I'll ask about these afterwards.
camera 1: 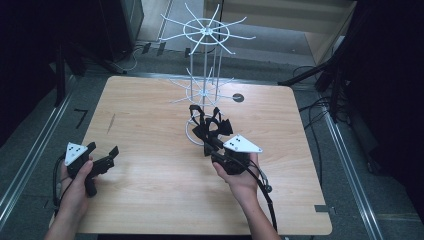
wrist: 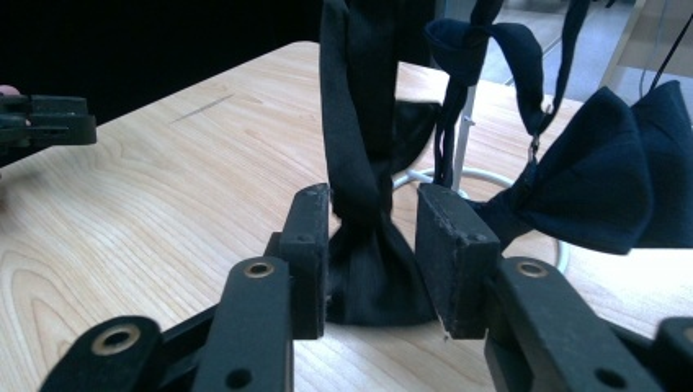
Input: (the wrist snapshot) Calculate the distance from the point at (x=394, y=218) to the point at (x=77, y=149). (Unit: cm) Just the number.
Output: 35.0
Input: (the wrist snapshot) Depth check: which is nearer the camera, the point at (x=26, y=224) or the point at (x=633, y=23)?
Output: point at (x=26, y=224)
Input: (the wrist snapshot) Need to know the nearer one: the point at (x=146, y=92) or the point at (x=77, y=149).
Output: point at (x=77, y=149)
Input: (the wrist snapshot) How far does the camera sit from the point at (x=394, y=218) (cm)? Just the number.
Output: 26.9
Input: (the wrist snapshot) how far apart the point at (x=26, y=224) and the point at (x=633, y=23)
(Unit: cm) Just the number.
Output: 150.6
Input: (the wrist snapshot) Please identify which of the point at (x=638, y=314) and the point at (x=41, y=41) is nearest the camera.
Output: point at (x=638, y=314)
